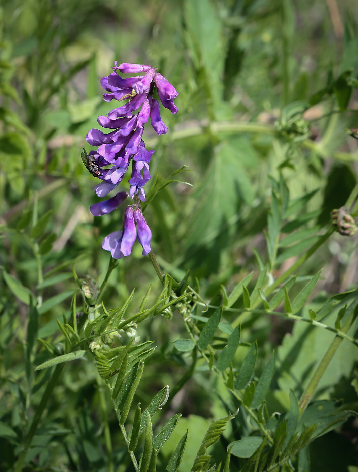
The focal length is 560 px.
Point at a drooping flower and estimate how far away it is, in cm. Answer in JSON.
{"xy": [128, 147], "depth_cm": 13.0}
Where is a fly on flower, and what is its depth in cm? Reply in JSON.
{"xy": [90, 164], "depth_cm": 15.5}
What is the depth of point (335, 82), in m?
0.200
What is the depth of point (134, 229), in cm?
13.7
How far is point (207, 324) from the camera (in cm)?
14.5
